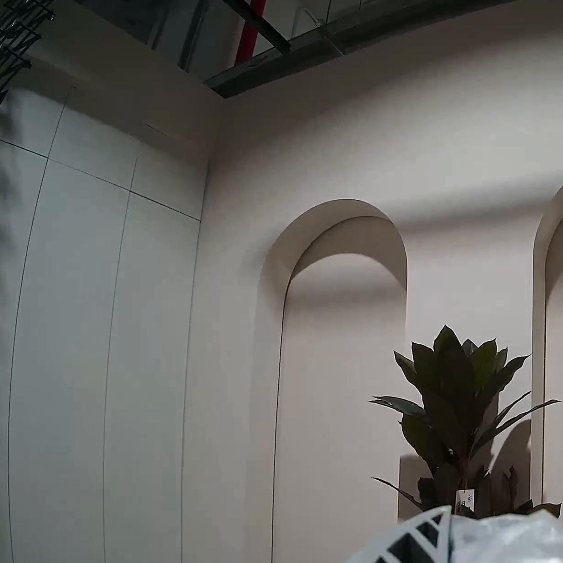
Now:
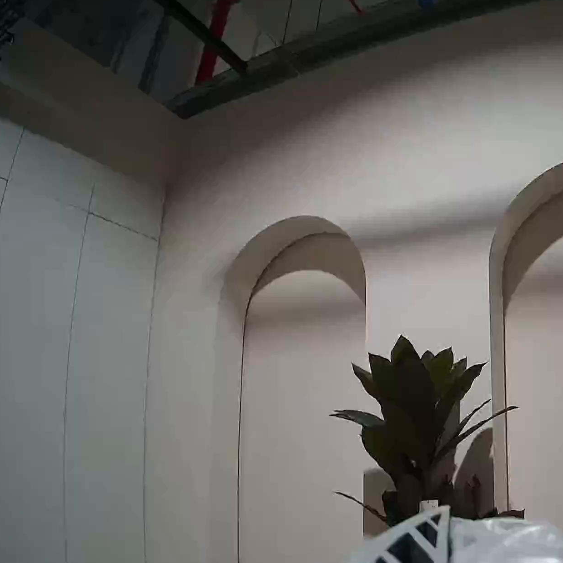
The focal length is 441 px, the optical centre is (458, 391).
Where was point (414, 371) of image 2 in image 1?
[457, 362]
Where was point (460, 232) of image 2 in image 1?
[504, 219]
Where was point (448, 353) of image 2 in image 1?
[491, 344]
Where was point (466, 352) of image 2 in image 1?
[507, 342]
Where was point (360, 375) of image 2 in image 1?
[402, 364]
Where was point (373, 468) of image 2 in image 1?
[410, 455]
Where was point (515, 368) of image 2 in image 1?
[556, 360]
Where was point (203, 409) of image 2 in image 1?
[242, 389]
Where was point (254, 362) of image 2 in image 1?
[293, 345]
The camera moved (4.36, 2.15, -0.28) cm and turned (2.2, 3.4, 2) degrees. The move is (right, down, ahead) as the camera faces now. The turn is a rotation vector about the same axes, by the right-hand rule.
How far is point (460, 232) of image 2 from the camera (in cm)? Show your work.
Match in image 1: (504, 219)
Lens distortion: small
Corrected for the turn = (504, 219) rotated by (-2.2, -3.4, -2) degrees = (472, 238)
Shift in x = 472 - 460 = 12 px
Pixels from centre = 472 - 458 = 14 px
Depth = (focal length * move right - pixels from centre * move ahead) / shift = (441 * 4.36 - 14 * (-0.28)) / 12 = (1922.76 - (-3.92)) / 12 = 1926.68 / 12 = 160.6 cm
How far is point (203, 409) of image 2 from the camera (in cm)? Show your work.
Match in image 1: (242, 389)
Lens distortion: too large to triangulate
Estimated depth ≈ 188.9 cm
